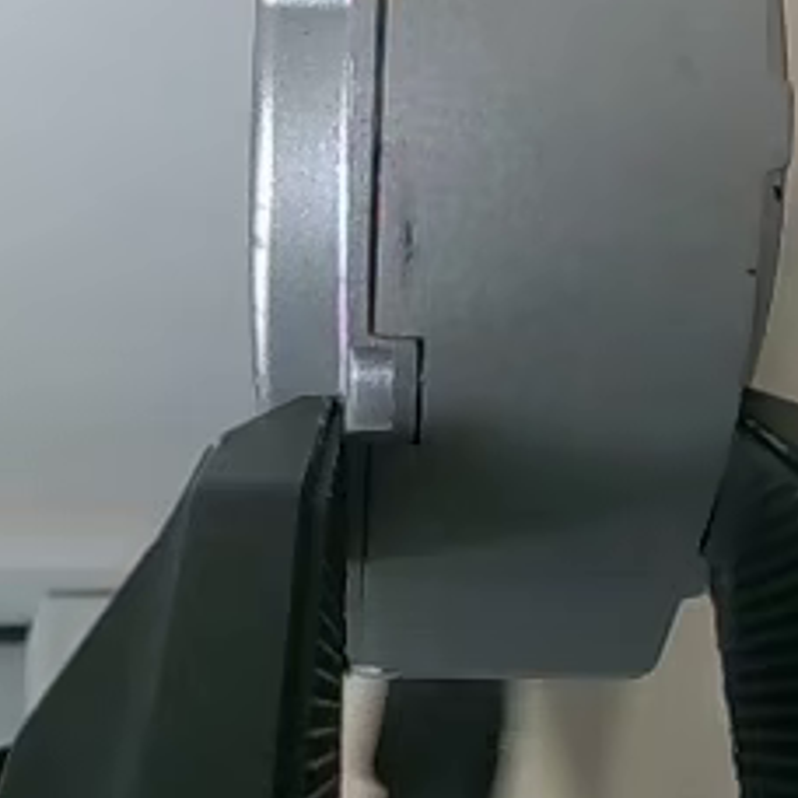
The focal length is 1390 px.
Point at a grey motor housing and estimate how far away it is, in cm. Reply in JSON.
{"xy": [526, 110], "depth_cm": 8.6}
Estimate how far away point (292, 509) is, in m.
0.075
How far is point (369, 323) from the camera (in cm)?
8.8
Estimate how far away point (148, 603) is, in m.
0.071
